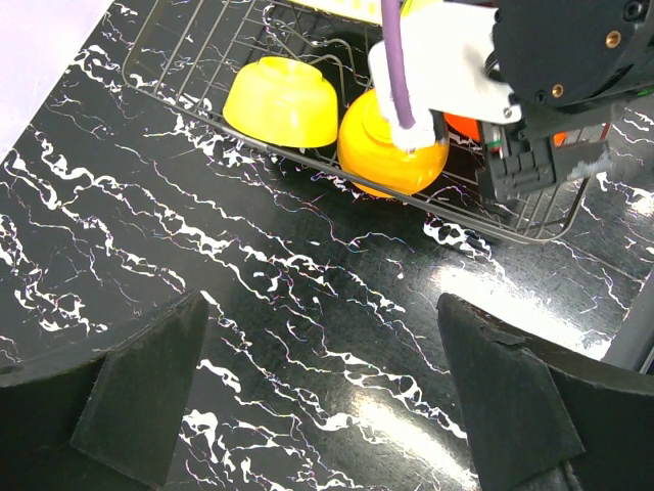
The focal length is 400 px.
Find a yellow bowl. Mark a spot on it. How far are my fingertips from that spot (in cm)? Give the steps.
Where the fingertips would meet: at (323, 301), depth ≈ 14.9 cm
Yellow bowl: at (280, 102), depth ≈ 33.9 cm
Ahead = object depth - fingertip depth = 33.9 - 14.9 = 19.0 cm
Right of the fingertips ≈ -3.9 cm
Down from the fingertips ≈ -14.4 cm
Total distance = √(ahead² + right² + down²) = √(19.0² + (-3.9)² + (-14.4)²) = 24.2 cm
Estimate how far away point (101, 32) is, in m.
0.515
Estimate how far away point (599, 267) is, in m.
0.377
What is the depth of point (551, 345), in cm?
9.6
